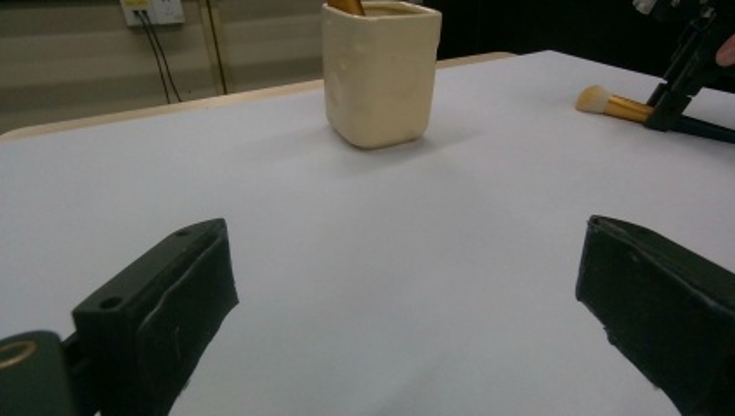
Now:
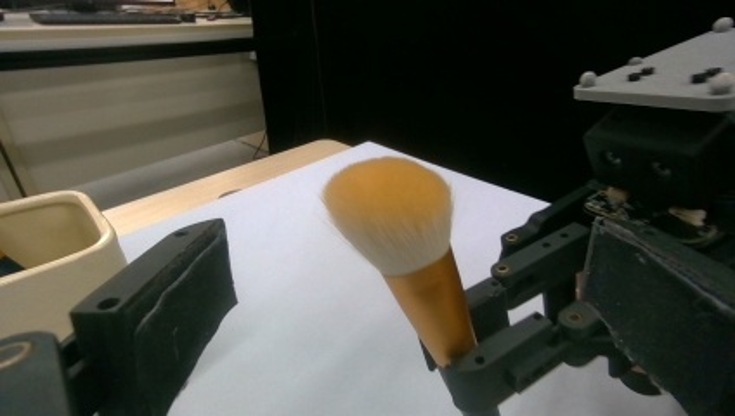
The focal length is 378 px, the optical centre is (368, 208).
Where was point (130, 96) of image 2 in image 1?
[309, 31]
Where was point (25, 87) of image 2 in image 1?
[240, 18]
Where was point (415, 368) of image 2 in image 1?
[623, 164]
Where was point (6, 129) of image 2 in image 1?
[224, 52]
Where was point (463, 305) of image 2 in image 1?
moved
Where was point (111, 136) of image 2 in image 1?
[290, 65]
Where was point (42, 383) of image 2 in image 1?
on the gripper
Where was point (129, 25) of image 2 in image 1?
out of view
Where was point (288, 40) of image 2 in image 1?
out of view
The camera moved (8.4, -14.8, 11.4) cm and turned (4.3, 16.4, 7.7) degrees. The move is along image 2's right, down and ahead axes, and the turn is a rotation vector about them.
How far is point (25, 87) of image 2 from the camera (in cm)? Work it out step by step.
Match in image 1: (240, 18)
Lens distortion: small
With the camera's turn undone = (240, 18) rotated by (-4.3, -16.4, -7.7) degrees = (83, 53)
Parallax in x = 83 - 25 = 58 px
Pixels from centre = 83 - 368 = -285 px
Depth = (focal length * move right - pixels from centre * move ahead) / parallax = (378 * 8.4 - (-285) * 11.4) / 58 = (3175.2 - (-3249)) / 58 = 6424.2 / 58 = 110.8 cm
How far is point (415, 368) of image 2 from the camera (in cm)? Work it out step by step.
Match in image 1: (623, 164)
Lens distortion: small
With the camera's turn undone = (623, 164) rotated by (-4.3, -16.4, -7.7) degrees = (482, 174)
Parallax in y = 174 - 368 = -194 px
Pixels from centre = 174 - 208 = -34 px
Depth = (focal length * move down - pixels from centre * move ahead) / parallax = (378 * (-14.8) - (-34) * 11.4) / (-194) = (-5594.4 - (-387.6)) / (-194) = -5206.8 / (-194) = 26.8 cm
